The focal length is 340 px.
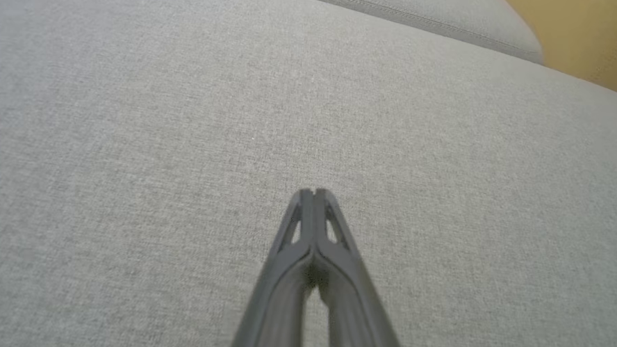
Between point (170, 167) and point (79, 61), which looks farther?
point (79, 61)

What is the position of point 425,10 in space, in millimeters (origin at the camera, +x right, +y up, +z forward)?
(205, 286, 584)

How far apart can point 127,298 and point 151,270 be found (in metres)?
0.014

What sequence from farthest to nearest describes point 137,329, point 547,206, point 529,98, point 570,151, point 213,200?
point 529,98
point 570,151
point 547,206
point 213,200
point 137,329

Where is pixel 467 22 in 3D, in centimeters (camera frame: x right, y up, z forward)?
(28.6, 27.3, 60.0)

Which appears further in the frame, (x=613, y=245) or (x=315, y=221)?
(x=613, y=245)

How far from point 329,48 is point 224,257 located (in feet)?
0.697

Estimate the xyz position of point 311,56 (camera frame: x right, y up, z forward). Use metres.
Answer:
(0.003, 0.096, 0.279)

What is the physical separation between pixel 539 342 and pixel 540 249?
5.7 centimetres

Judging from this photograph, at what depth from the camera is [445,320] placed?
16.3 cm

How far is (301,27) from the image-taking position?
0.318m

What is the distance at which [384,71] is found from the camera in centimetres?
29.0

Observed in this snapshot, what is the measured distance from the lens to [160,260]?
0.490 feet

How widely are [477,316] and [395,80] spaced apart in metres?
0.190

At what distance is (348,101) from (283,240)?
18.2cm

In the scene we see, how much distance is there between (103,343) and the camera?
0.128 meters

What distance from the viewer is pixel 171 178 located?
17.4cm

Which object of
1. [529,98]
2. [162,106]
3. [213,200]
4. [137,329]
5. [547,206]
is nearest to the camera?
[137,329]

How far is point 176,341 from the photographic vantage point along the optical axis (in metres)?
0.134

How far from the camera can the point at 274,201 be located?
0.180 m

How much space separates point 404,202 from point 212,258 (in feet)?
0.364

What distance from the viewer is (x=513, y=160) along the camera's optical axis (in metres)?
0.247
